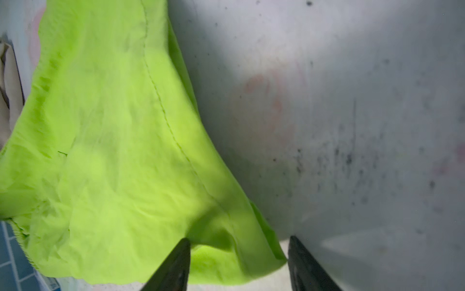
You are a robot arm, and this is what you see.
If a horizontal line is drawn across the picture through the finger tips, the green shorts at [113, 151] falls above it.
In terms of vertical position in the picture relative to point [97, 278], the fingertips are further up.
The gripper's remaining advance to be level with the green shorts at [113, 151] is 5.2 centimetres.
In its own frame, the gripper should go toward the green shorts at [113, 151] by 9.4 centimetres to the left and 3.0 centimetres up.
